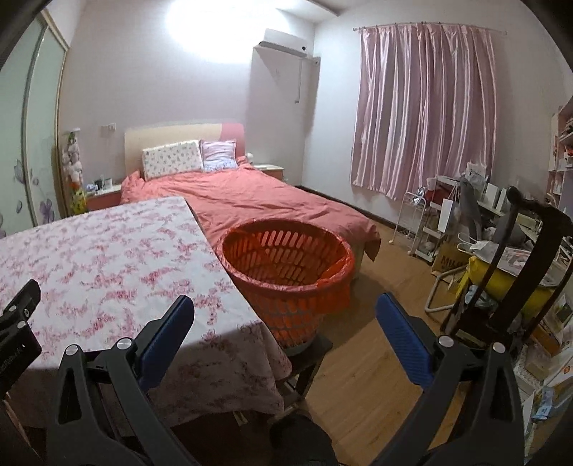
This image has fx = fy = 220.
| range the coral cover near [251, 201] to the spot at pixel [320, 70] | 2.61 meters |
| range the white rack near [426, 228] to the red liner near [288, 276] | 1.70 meters |
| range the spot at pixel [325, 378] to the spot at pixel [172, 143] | 2.45 meters |
